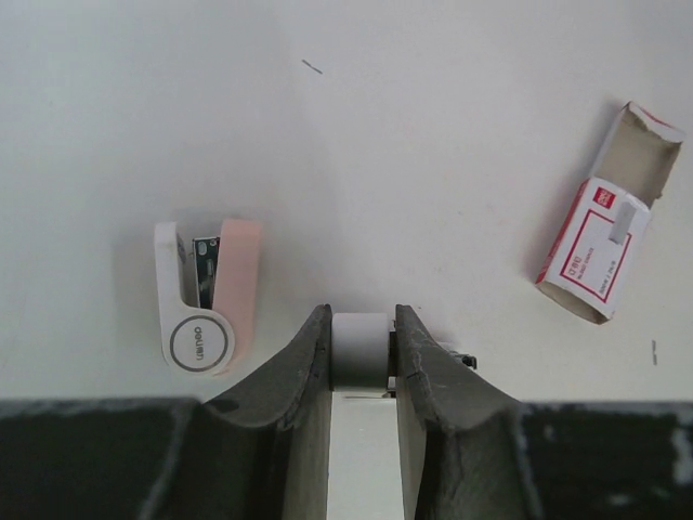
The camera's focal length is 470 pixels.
[request] how much behind the spot at pixel (x=586, y=243) is the spot at pixel (x=671, y=98)
[reply] The camera's distance to the spot at pixel (x=671, y=98) is greater than its distance to the spot at pixel (x=586, y=243) by 5.3 centimetres.
[request] how much further back is the spot at pixel (x=193, y=51) compared to the spot at pixel (x=480, y=381)
[reply] In this image, the spot at pixel (x=193, y=51) is behind the spot at pixel (x=480, y=381) by roughly 15.4 centimetres.
[request] Is the gap between the camera and the spot at pixel (x=325, y=153) smaller than 10 centimetres? Answer yes or no.
[reply] No
[request] distance the spot at pixel (x=586, y=243) and the spot at pixel (x=671, y=98)
[reply] The spot at pixel (x=671, y=98) lies at a distance from the spot at pixel (x=586, y=243) of about 13.5 centimetres.
[request] how far is the spot at pixel (x=325, y=153) from the spot at pixel (x=480, y=381) in real life
[reply] The spot at pixel (x=480, y=381) and the spot at pixel (x=325, y=153) sit about 17.1 centimetres from each other.
[request] please estimate depth for the spot at pixel (x=470, y=191)
[reply] In camera coordinates, the spot at pixel (x=470, y=191) has a depth of 23.9 centimetres.
